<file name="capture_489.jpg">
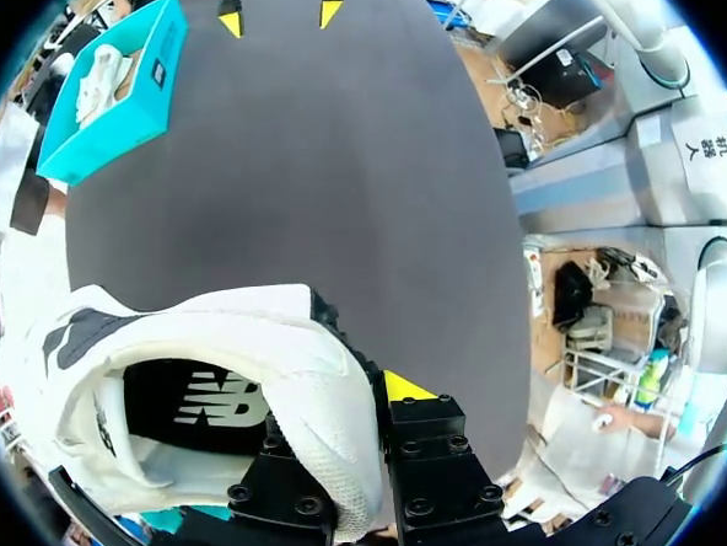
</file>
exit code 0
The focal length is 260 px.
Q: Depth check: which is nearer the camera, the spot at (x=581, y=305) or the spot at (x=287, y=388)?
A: The spot at (x=287, y=388)
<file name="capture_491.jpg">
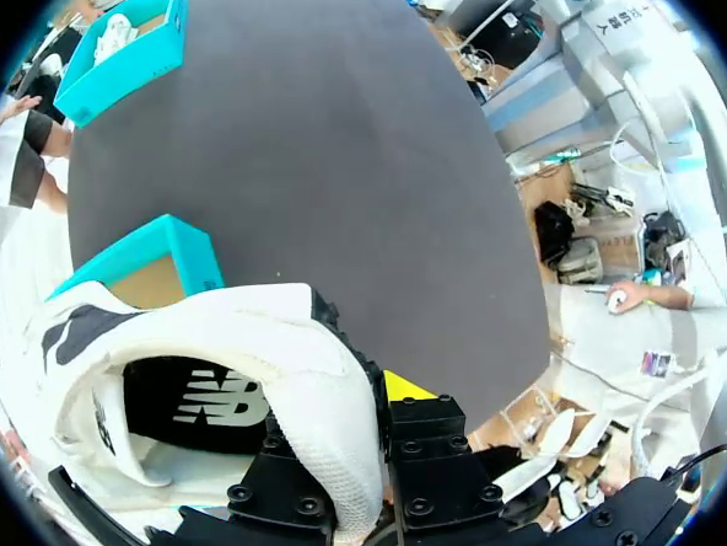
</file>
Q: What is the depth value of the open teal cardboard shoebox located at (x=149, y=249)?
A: 26 cm
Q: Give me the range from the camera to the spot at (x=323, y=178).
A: 40 cm
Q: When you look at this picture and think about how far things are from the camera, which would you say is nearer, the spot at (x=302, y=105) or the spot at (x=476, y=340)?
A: The spot at (x=302, y=105)
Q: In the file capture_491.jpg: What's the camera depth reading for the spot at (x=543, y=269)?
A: 157 cm
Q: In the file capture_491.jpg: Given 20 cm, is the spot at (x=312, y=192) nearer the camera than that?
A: No
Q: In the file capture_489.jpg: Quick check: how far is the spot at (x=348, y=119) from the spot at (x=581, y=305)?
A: 180 cm
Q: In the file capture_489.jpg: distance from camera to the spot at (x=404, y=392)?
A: 10 cm
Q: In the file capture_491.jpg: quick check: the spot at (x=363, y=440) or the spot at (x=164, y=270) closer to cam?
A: The spot at (x=363, y=440)
